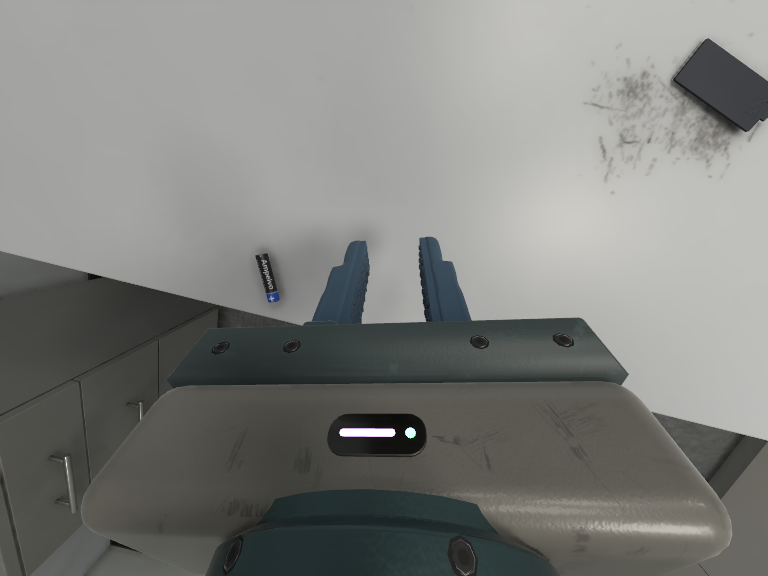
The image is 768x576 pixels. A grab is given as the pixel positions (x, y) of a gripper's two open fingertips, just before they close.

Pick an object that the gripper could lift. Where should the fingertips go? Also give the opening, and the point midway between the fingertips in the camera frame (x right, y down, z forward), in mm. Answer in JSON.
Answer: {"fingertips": [[254, 278], [287, 274]], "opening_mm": 32, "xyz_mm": [-102, -10, 242]}

